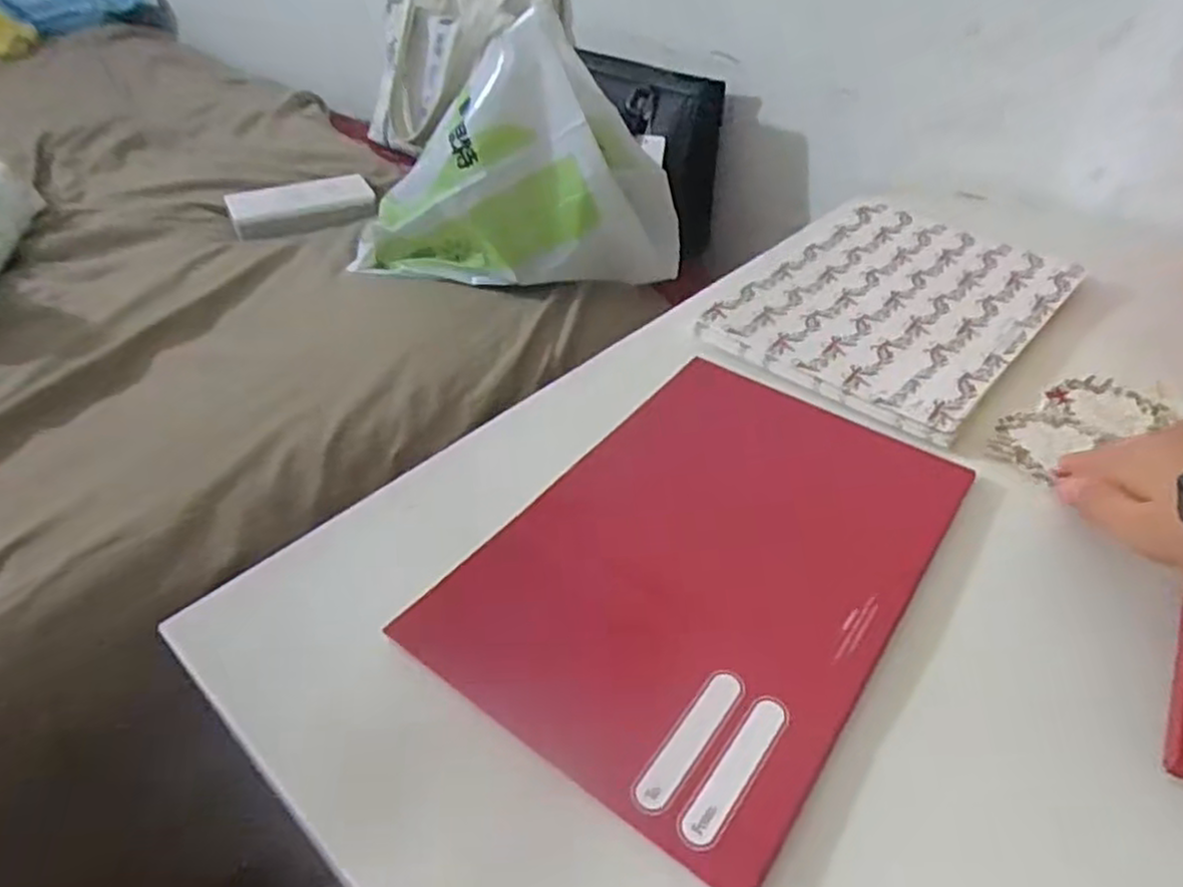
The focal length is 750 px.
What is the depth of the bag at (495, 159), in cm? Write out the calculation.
Opposite edges: (352, 262), (679, 262)
Physical size ≈ 32.1 cm
Size in the image = 679 - 352 = 327 px
Depth = focal length × physical size / size in the image = 750 × 32.1 / 327 = 73.6 cm
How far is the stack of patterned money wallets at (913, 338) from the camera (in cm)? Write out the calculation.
Opposite edges: (695, 333), (1082, 270)
Physical size ≈ 27.9 cm
Size in the image = √((1082 - 695)² + (333 - 270)²) = 392 px
Depth = focal length × physical size / size in the image = 750 × 27.9 / 392 = 53.4 cm
